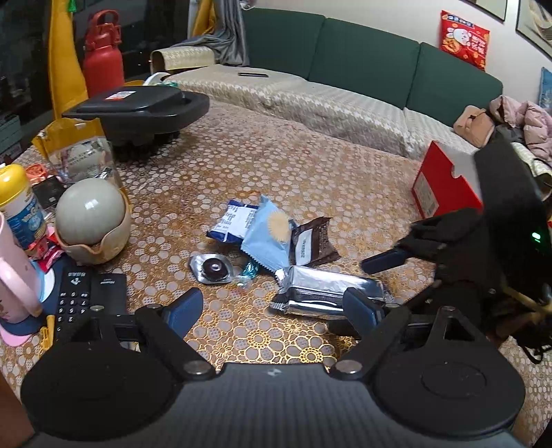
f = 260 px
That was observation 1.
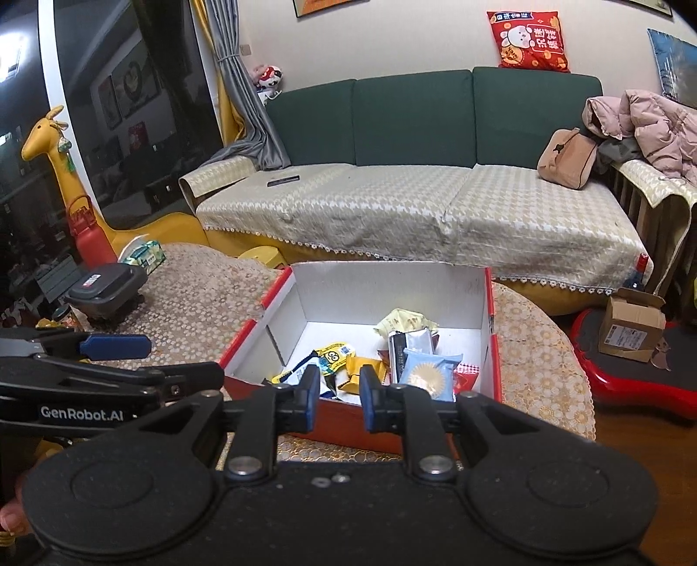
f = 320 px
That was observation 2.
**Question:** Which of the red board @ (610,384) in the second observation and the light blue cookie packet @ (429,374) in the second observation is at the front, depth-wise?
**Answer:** the light blue cookie packet

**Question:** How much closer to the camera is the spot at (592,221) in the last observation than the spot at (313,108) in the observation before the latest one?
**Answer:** 10.2 inches

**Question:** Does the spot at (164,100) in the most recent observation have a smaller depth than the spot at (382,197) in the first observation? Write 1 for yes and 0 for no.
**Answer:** 0

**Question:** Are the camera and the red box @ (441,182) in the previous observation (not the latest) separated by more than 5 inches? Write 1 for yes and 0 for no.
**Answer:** 1

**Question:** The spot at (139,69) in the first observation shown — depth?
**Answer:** about 54.8 inches

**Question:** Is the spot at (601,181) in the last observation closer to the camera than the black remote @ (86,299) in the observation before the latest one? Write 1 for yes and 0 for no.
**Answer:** 0

